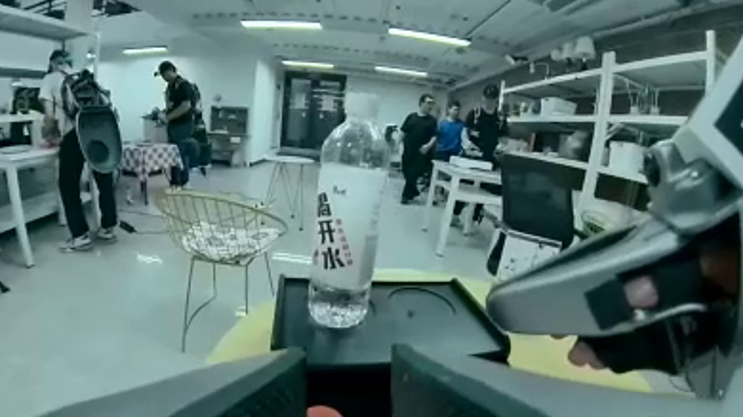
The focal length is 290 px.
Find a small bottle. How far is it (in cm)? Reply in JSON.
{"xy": [351, 183], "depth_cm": 23.2}
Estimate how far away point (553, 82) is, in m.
2.568
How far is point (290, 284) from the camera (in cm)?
35.2
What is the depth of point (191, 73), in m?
4.827
